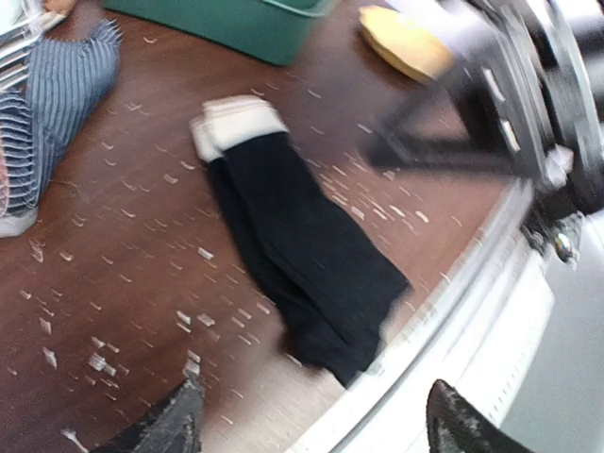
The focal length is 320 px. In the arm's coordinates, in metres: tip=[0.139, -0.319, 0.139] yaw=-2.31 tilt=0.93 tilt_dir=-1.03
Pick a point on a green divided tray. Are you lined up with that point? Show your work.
Green divided tray: at (269, 30)
Going straight down, the gripper lands at: (248, 384)
Error right in the picture ≈ -0.022 m (as if seen from straight overhead; perspective puts the point's pixel right of the landing spot)
Error up in the picture ≈ 0.321 m
Picture right, in the arm's axes = (cos(yaw), sin(yaw)) = (cos(-2.31), sin(-2.31)) = (-0.674, -0.739)
Picture up, in the arm's axes = (-sin(yaw), cos(yaw)) = (0.739, -0.674)
Move = error right × picture right + error up × picture up = -0.022 × (-0.674, -0.739) + 0.321 × (0.739, -0.674) = (0.252, -0.200) m
New position = tip + move = (0.139, -0.319) + (0.252, -0.200) = (0.391, -0.519) m
Length of the move = √(0.252² + (-0.200)²) = 0.322 m
Lined up (within 0.02 m)? 0.322 ≥ 0.02, so no
